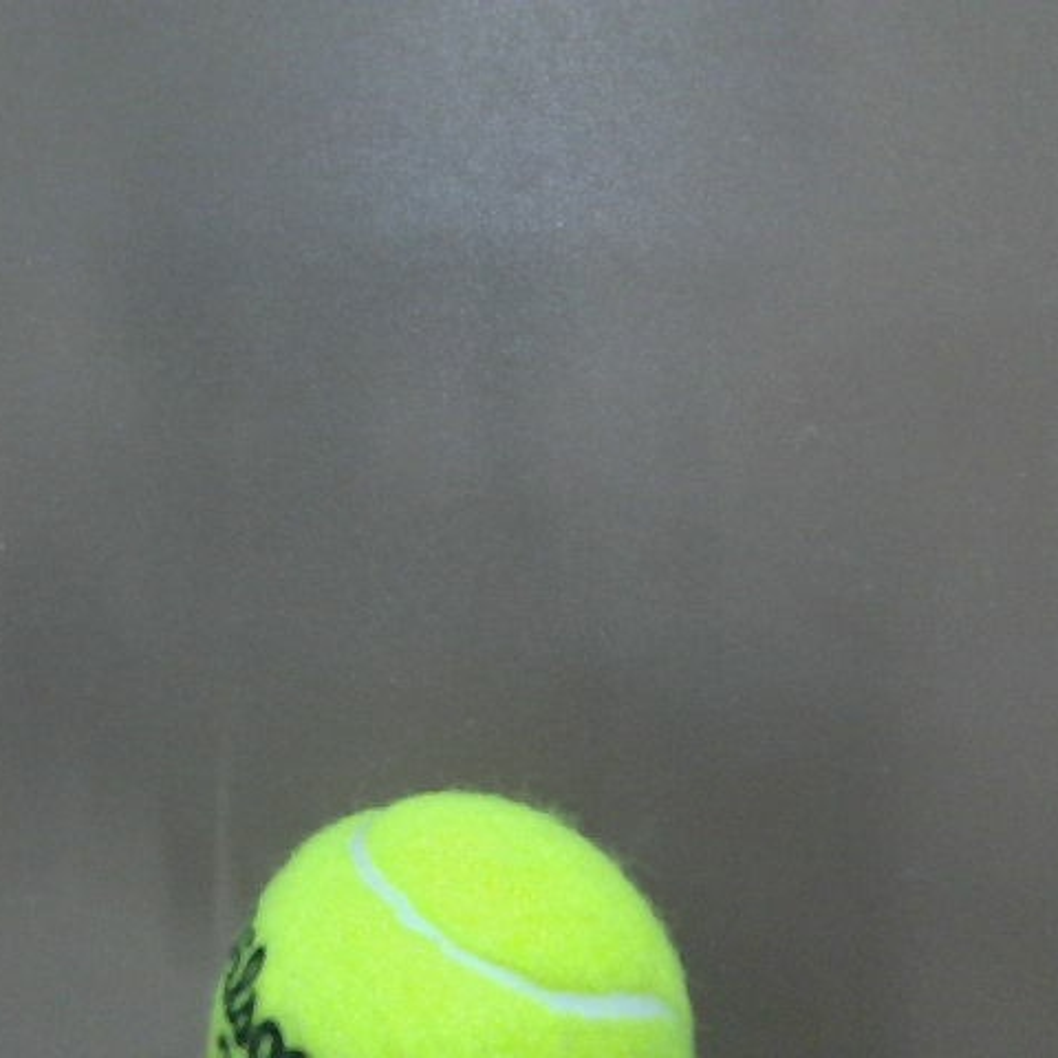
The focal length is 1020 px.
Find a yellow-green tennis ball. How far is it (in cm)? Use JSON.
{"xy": [444, 924], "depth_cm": 12.9}
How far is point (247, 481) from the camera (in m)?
0.203
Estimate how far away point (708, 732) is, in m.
0.194
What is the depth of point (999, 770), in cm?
19.2
